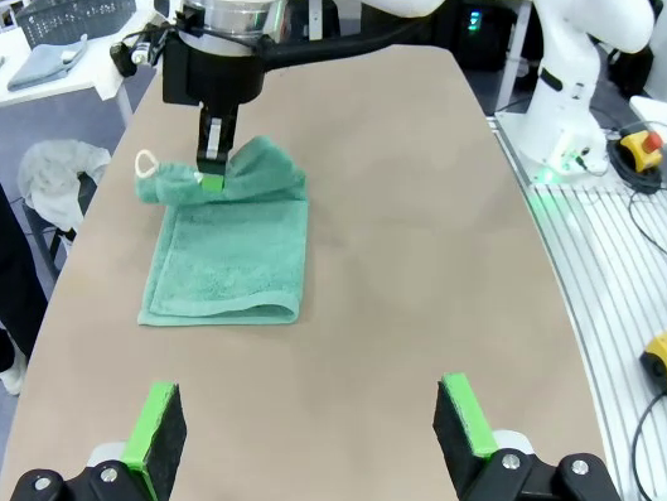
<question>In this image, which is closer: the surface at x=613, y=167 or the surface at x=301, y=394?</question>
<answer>The surface at x=301, y=394.</answer>
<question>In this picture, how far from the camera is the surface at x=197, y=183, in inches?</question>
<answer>19.3 inches.</answer>
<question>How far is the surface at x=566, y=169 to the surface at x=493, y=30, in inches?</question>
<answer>70.6 inches.</answer>
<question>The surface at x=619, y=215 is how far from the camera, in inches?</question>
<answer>30.7 inches.</answer>
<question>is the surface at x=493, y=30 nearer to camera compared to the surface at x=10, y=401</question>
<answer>No.</answer>
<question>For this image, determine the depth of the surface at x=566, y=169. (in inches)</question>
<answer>32.1 inches.</answer>
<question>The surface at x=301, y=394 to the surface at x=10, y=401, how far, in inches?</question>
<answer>55.3 inches.</answer>
